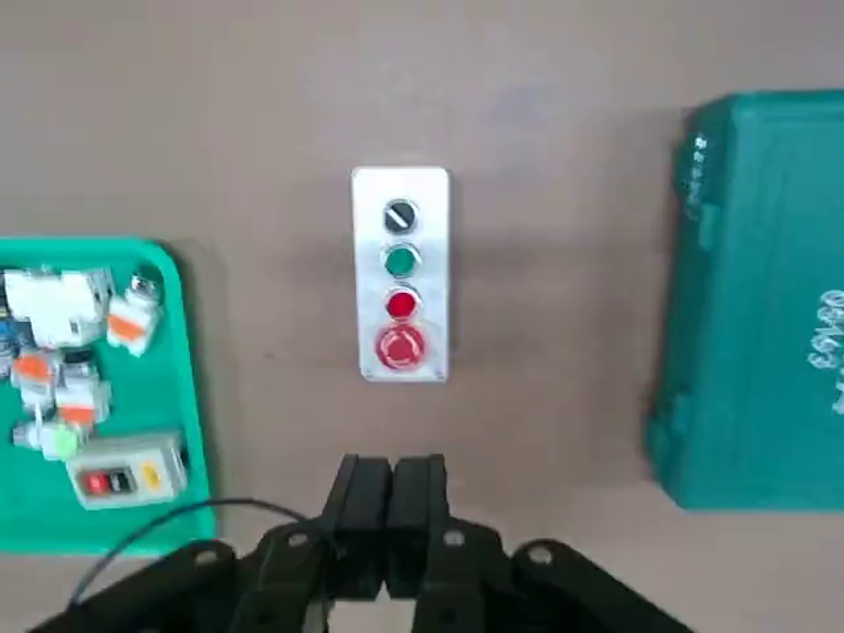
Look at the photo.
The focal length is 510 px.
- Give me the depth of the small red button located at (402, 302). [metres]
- Somewhere near 0.394 metres.
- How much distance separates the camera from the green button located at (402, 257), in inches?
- 15.2 inches.
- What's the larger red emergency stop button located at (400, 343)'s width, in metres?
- That'd be about 0.038 metres.
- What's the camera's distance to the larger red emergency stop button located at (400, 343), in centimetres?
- Close to 40.2 centimetres.
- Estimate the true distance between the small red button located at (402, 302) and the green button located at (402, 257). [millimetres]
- Roughly 35 millimetres.
